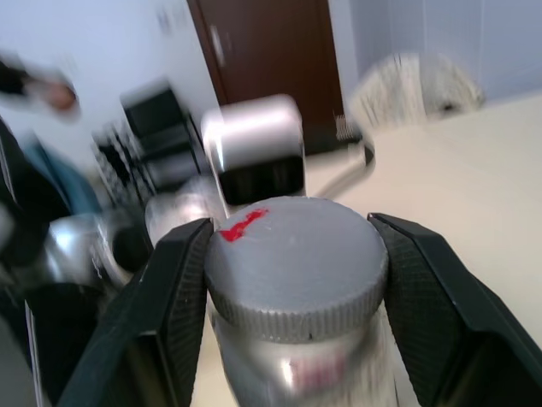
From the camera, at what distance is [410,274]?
0.257 ft

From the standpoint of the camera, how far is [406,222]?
93 millimetres

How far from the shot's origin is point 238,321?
3.10 inches

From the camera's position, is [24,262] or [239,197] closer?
[239,197]

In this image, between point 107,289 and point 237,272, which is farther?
point 107,289

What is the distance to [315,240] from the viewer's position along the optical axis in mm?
90

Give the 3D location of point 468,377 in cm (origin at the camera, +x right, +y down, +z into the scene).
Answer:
(3.8, 3.3, 6.4)

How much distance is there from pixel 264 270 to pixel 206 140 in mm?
83

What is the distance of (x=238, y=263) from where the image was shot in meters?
0.085

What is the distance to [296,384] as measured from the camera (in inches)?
3.20

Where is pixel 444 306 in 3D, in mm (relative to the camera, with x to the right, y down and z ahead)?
(33, 20, 64)

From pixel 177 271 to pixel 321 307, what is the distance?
0.032m

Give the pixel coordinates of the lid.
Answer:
(296, 259)

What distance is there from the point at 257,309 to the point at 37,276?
281mm

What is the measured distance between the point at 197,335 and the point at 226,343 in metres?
0.012

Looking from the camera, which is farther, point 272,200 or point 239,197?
point 239,197

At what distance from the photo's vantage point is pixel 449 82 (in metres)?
1.092

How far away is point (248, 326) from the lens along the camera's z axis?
7.7cm
